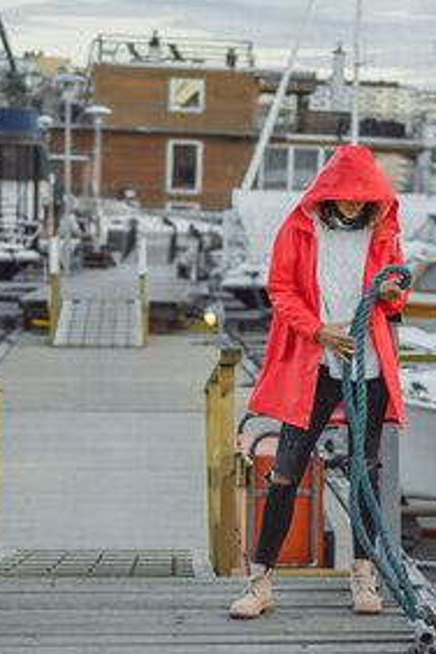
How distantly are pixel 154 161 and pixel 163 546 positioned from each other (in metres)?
58.4

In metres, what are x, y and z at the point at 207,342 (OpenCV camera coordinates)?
(-0.17, 0.25, 31.33)

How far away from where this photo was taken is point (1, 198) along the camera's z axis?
46712 millimetres

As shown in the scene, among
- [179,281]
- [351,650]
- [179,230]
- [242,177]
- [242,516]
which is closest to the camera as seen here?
[351,650]

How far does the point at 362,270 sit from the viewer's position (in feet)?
24.0

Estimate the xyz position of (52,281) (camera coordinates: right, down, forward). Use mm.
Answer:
(-2780, -752, 32565)

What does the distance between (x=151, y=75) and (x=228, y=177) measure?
454 cm

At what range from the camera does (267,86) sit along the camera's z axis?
247 ft

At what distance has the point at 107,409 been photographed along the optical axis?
21.2m

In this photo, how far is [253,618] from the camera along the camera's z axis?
7284 mm

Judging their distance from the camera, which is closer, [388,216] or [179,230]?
[388,216]

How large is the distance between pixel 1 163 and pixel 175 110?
21.5 metres

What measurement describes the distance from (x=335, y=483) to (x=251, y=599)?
7.07 meters

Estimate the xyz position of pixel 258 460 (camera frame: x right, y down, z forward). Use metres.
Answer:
(0.21, 0.69, 9.99)

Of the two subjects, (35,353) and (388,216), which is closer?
(388,216)

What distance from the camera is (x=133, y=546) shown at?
41.4ft

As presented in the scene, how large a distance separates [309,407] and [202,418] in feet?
42.5

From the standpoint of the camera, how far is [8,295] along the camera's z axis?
37420 millimetres

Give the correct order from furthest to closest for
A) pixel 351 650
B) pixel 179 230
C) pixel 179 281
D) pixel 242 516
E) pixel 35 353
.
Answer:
pixel 179 230
pixel 179 281
pixel 35 353
pixel 242 516
pixel 351 650

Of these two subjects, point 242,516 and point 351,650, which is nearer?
point 351,650

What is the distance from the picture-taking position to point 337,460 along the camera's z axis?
10.8 metres

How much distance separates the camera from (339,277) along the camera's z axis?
24.0 feet

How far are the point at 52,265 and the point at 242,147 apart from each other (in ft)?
122
